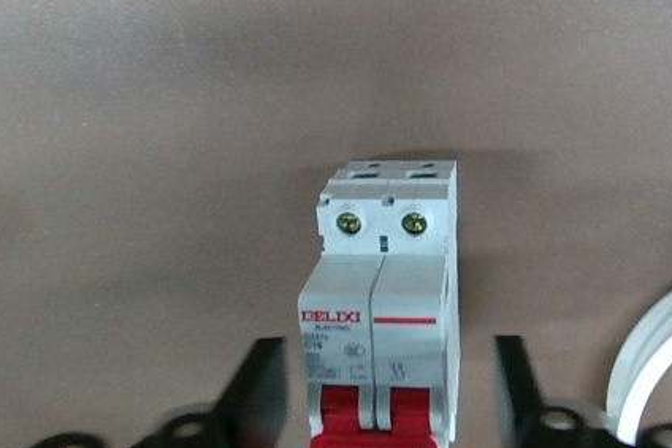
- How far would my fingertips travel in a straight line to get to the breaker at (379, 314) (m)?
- About 0.025 meters.
